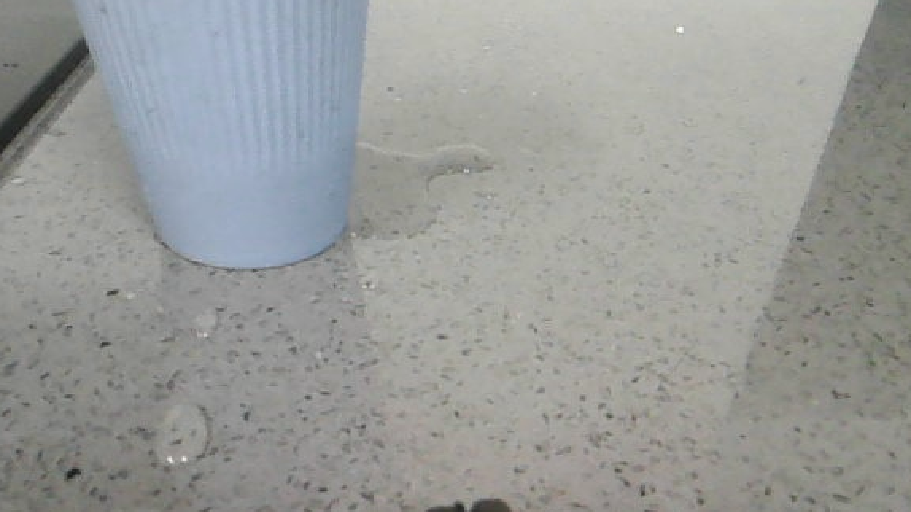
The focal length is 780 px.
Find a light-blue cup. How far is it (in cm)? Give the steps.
Pixel: (231, 80)
Edges: (120, 127), (356, 127)
Apparent size = 356 − 120 = 236 px
Actual size ≈ 5.8 cm
Depth = focal length × actual size / apparent size = 780 × 5.8 / 236 = 19.2 cm
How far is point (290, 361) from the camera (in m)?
0.20
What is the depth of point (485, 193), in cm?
27.7
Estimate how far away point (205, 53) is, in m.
0.17
